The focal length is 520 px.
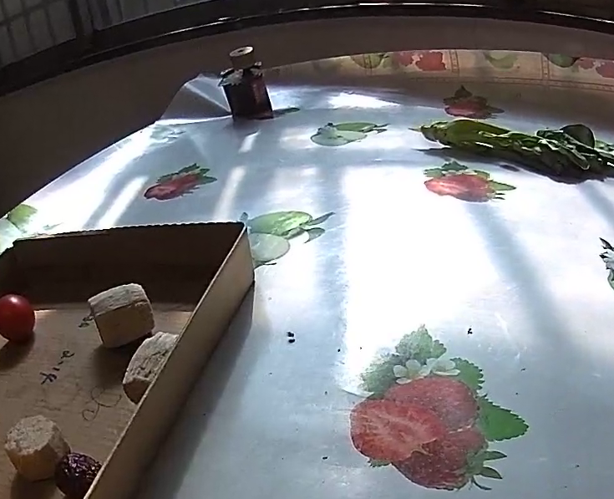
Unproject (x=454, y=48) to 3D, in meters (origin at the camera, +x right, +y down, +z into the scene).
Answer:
(0.364, -0.533, 1.211)

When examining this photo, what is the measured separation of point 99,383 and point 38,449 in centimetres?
6.1

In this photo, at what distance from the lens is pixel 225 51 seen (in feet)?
4.471

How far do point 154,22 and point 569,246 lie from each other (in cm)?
155.8

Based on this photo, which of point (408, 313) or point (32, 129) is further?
point (32, 129)

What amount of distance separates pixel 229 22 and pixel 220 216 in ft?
3.681

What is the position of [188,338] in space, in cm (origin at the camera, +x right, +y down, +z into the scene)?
(-5.3, 3.9, 22.4)

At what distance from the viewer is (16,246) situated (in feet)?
1.156

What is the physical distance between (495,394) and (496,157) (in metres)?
0.315

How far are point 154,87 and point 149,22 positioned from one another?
270 mm

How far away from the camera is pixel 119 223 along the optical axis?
1.438ft

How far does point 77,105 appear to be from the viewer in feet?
5.086

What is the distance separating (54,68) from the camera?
1.559 metres

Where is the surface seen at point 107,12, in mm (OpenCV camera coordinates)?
(-675, -885, 1593)

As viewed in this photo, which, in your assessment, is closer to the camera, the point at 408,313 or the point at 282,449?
the point at 282,449

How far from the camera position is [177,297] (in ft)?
1.012

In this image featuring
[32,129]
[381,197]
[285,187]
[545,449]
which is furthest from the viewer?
[32,129]

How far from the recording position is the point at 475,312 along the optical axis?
26.3 cm

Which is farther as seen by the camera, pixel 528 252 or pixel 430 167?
pixel 430 167

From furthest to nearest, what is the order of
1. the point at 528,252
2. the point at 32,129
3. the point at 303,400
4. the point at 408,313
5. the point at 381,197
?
the point at 32,129, the point at 381,197, the point at 528,252, the point at 408,313, the point at 303,400

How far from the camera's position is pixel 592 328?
0.795ft

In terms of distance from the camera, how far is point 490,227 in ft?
1.131

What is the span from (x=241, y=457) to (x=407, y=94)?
1.941 feet
